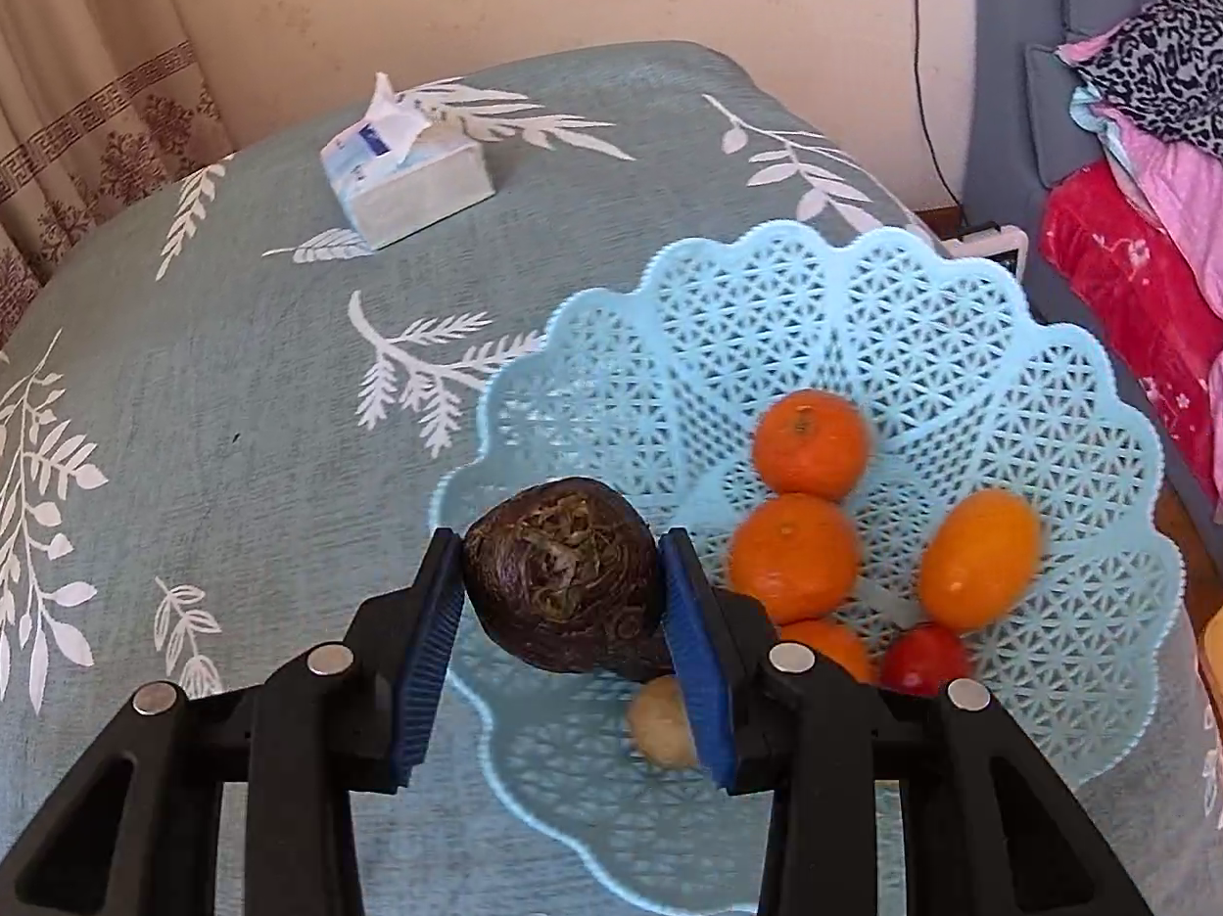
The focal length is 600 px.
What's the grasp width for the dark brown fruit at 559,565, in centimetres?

3.7 centimetres

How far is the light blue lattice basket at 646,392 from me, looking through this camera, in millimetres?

215 millimetres

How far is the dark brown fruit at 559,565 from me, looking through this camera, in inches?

4.2 inches

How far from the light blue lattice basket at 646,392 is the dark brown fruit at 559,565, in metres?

0.119 metres

